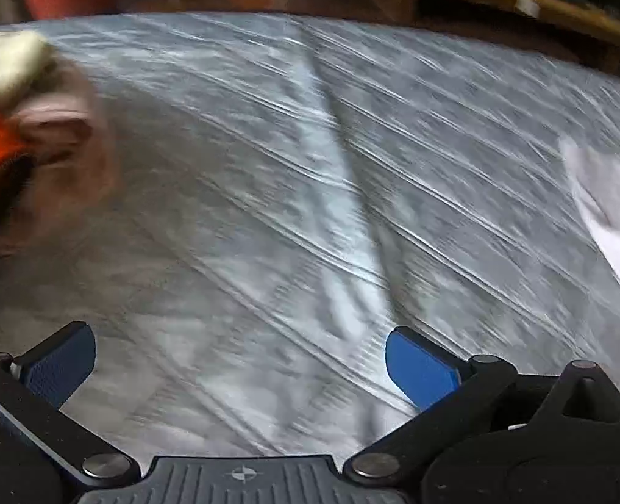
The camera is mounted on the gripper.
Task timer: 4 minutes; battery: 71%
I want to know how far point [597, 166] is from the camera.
It's 36.5 centimeters away.
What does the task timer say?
The task timer says 4 minutes.
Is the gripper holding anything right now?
No, the gripper is open with nothing between its fingers.
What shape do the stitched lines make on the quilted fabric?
The crossing stitched lines make diamond shapes.
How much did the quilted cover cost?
Can't tell from the photo.
